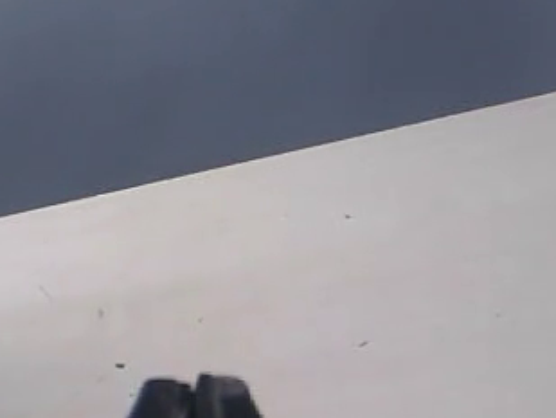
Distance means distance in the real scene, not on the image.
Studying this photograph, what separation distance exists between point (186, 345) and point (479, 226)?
19.1 cm

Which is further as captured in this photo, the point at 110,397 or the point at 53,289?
the point at 53,289

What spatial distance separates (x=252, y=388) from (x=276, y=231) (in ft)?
0.51

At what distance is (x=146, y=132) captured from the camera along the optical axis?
0.97 metres

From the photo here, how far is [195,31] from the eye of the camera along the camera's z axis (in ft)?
3.04

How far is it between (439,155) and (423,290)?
0.17m

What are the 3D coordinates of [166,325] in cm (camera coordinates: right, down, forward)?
(-6.4, 6.7, 50.8)

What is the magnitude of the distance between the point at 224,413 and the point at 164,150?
2.931ft

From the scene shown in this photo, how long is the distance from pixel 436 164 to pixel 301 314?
0.600 feet

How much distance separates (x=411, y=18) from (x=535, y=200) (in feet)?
1.48

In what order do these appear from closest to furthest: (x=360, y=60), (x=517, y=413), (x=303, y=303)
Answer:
(x=517, y=413)
(x=303, y=303)
(x=360, y=60)

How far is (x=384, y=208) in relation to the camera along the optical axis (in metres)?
0.58

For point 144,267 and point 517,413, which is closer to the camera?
point 517,413

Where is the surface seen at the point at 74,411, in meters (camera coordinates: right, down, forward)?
(-0.105, 0.105, 0.453)

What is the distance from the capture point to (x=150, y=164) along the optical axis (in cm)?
99.0

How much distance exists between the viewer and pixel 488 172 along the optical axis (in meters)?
0.60

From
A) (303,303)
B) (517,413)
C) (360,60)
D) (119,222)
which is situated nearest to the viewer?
(517,413)

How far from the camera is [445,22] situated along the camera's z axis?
0.97 meters

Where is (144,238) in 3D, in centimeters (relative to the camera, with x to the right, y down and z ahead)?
(-9.2, 2.0, 60.4)

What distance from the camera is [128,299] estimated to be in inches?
21.21

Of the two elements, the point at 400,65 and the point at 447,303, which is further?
the point at 400,65

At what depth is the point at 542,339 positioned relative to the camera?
444 mm

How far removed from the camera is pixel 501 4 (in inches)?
38.28
